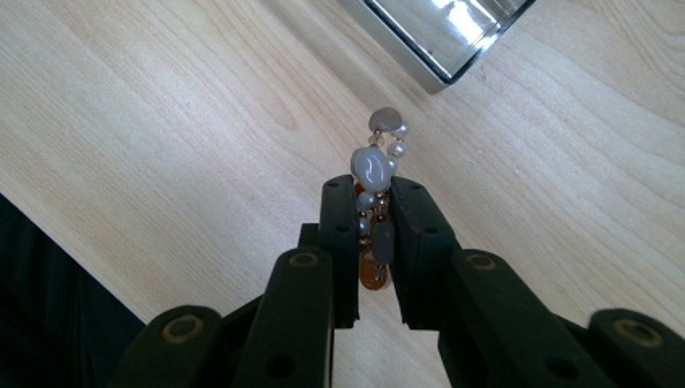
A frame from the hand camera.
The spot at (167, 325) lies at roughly 2.3 inches from the camera.
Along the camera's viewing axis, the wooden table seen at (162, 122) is 6.9 inches out.
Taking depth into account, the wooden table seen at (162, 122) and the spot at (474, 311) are 6.7 inches apart.
